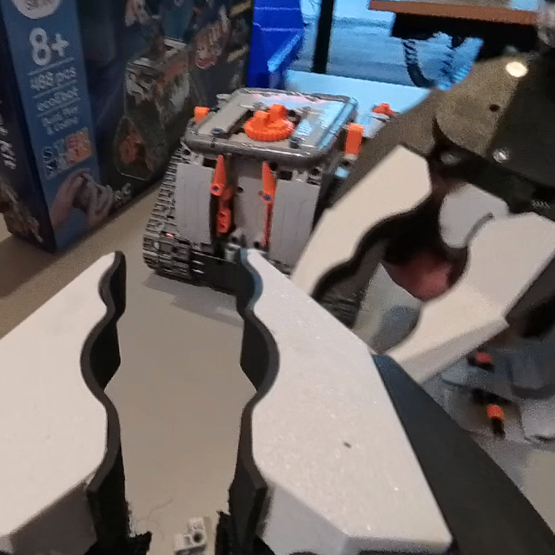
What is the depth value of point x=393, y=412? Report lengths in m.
0.085 meters from the camera.

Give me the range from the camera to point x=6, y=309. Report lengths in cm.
Approximately 32.1 centimeters.

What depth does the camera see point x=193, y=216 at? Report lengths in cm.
Close to 30.9 centimeters.

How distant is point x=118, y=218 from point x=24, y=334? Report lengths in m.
Straight line: 0.353 meters.

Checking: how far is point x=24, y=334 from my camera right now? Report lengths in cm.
8.9 centimeters from the camera.

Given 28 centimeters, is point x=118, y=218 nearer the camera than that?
no

